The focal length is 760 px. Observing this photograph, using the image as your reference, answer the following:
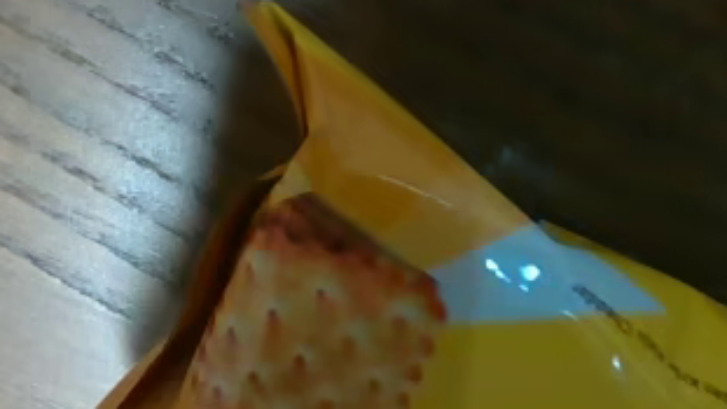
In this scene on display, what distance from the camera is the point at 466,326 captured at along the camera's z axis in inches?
2.65

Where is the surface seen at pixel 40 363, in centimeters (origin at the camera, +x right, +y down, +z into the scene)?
(-4.8, 2.4, 11.0)

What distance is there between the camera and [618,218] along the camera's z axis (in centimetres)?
9.1

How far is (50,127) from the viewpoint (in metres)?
0.096

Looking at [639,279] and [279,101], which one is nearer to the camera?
[639,279]

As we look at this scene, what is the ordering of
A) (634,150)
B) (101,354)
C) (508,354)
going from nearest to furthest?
(508,354), (634,150), (101,354)

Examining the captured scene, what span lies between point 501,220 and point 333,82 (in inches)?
0.79

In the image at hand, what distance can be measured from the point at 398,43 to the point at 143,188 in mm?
37

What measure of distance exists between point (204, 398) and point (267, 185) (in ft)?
0.092

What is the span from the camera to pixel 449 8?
0.278 ft

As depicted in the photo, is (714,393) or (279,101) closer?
(714,393)

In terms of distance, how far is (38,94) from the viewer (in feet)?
0.311

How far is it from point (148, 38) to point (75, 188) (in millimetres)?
23

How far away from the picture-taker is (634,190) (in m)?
0.089

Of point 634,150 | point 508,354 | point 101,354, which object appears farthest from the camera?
point 101,354

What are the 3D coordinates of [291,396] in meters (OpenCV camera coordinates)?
(-0.007, 0.018, 0.071)

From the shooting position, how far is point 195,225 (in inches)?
3.87

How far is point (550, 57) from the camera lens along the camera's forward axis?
0.280 ft

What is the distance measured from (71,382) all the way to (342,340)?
6.0 cm

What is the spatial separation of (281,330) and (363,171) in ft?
0.055

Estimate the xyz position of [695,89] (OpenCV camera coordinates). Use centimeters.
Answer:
(3.6, -1.2, 8.5)

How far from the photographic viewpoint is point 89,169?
9.8 centimetres
